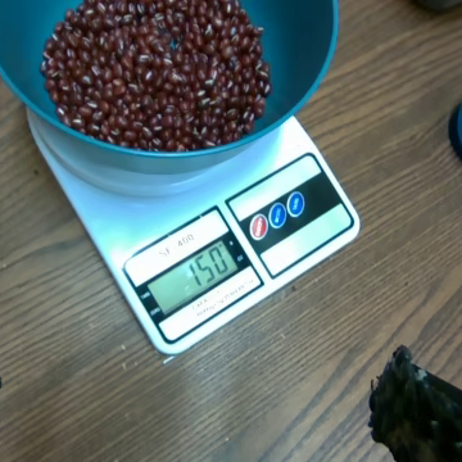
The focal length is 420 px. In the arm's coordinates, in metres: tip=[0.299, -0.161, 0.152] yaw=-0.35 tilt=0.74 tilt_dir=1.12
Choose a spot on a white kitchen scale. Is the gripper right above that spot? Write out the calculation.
White kitchen scale: at (207, 236)
Spot straight below the gripper: (161, 363)
Gap right in the image ~ 0.025 m
Gap up in the image ~ 0.073 m
Image right, in the arm's axes = (cos(yaw), sin(yaw)) = (cos(-0.35), sin(-0.35)) = (0.939, -0.343)
Image up, in the arm's axes = (-sin(yaw), cos(yaw)) = (0.343, 0.939)
Move = gap right * image right + gap up * image up = 0.025 * (0.939, -0.343) + 0.073 * (0.343, 0.939) = (0.049, 0.060) m
Goal = tip + move = (0.299, -0.161) + (0.049, 0.060) = (0.348, -0.101) m
Length of the move = sqrt(0.049**2 + 0.060**2) = 0.077 m
Lined up (within 0.02 m)? 0.077 >= 0.02, so no
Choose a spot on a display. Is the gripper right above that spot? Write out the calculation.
Display: at (209, 265)
Spot straight below the gripper: (161, 363)
Gap right in the image ~ 0.027 m
Gap up in the image ~ 0.055 m
Image right, in the arm's axes = (cos(yaw), sin(yaw)) = (cos(-0.35), sin(-0.35)) = (0.939, -0.343)
Image up, in the arm's axes = (-sin(yaw), cos(yaw)) = (0.343, 0.939)
Move = gap right * image right + gap up * image up = 0.027 * (0.939, -0.343) + 0.055 * (0.343, 0.939) = (0.044, 0.042) m
Goal = tip + move = (0.299, -0.161) + (0.044, 0.042) = (0.343, -0.119) m
Length of the move = sqrt(0.044**2 + 0.042**2) = 0.061 m
Lined up (within 0.02 m)? 0.061 >= 0.02, so no
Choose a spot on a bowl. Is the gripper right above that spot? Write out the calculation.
Bowl: at (16, 21)
Spot straight below the gripper: (161, 363)
Gap right in the image ~ -0.080 m
Gap up in the image ~ 0.166 m
Image right, in the arm's axes = (cos(yaw), sin(yaw)) = (cos(-0.35), sin(-0.35)) = (0.939, -0.343)
Image up, in the arm's axes = (-sin(yaw), cos(yaw)) = (0.343, 0.939)
Move = gap right * image right + gap up * image up = -0.080 * (0.939, -0.343) + 0.166 * (0.343, 0.939) = (-0.018, 0.183) m
Goal = tip + move = (0.299, -0.161) + (-0.018, 0.183) = (0.281, 0.022) m
Length of the move = sqrt((-0.018)**2 + 0.183**2) = 0.184 m
Lined up (within 0.02 m)? 0.184 >= 0.02, so no
